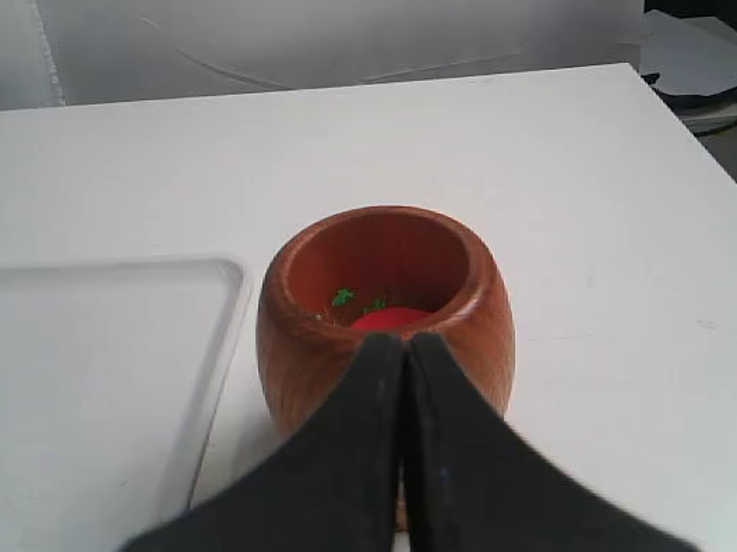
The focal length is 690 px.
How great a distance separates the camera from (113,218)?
0.526 m

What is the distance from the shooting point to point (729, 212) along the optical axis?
1.539ft

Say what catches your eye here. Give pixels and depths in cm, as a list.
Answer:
- mortar (383,310): 29.8 cm

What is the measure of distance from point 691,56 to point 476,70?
47.5 centimetres

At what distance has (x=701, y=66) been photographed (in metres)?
1.026

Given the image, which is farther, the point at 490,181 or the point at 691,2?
the point at 691,2

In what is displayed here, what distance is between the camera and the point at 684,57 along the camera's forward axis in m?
1.057

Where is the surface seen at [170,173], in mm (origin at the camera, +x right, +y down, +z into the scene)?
(-165, -86, 578)

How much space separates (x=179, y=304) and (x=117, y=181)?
0.190m

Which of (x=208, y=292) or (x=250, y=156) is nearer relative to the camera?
(x=208, y=292)

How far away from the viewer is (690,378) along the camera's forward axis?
0.354 metres

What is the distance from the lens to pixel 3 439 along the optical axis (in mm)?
359

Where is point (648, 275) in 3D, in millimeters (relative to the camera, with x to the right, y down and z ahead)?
(173, 0, 423)

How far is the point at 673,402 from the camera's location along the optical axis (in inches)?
13.48

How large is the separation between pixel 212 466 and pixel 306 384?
0.138 meters

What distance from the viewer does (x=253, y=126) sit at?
2.120 feet

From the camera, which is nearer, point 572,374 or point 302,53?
point 572,374

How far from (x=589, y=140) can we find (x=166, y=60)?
0.483 metres
